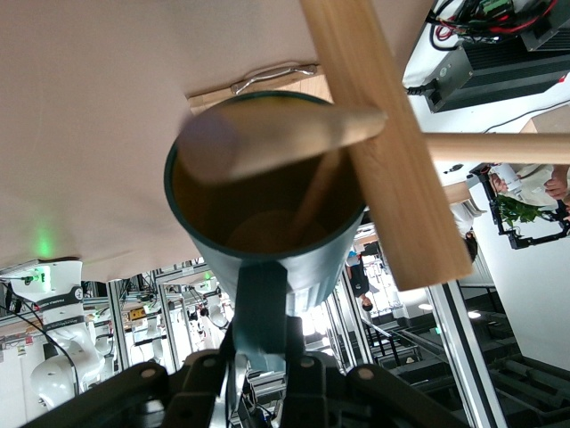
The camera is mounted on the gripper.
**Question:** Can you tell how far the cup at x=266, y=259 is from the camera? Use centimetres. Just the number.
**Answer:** 11.3

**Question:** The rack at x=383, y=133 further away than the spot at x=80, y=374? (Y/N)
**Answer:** N.

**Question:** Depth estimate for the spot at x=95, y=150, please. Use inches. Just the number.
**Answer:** 20.9

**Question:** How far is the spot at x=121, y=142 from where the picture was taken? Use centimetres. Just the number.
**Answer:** 52.8

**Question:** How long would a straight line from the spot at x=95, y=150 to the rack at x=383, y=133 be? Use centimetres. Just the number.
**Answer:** 53.0

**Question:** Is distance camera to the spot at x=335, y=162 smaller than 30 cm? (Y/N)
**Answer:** Y.

